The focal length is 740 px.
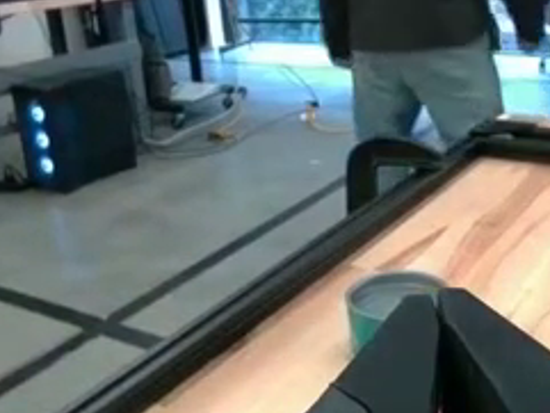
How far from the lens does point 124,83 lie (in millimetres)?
3743

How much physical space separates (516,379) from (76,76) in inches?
143.95

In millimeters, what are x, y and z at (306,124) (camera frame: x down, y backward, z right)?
(-486, -4381, 204)

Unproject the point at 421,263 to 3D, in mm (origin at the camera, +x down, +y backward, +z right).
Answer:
(44, -568, 115)

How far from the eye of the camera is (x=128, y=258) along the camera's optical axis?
2824mm

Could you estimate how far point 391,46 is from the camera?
1.482 meters

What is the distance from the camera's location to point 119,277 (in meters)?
2.700

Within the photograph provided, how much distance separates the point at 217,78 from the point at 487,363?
5396 mm

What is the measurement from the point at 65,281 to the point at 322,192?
116.1 centimetres

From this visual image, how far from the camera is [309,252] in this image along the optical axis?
571 mm

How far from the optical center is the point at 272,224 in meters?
3.003

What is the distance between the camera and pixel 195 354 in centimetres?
46.3

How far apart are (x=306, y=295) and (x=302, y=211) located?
2.599 meters

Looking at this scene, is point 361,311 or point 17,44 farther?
point 17,44

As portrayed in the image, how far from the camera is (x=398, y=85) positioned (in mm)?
1531

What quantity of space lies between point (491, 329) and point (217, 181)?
352.2 cm

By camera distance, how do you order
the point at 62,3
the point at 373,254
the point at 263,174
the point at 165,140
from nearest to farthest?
the point at 373,254
the point at 62,3
the point at 263,174
the point at 165,140

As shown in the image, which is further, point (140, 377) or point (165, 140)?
point (165, 140)

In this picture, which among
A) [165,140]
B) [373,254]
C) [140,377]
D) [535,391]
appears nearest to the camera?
[535,391]

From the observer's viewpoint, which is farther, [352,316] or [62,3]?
[62,3]

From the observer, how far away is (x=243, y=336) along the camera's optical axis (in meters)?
0.491

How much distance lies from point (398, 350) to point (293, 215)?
300.7 centimetres

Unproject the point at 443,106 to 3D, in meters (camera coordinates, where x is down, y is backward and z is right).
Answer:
(-0.208, -1.498, 0.352)
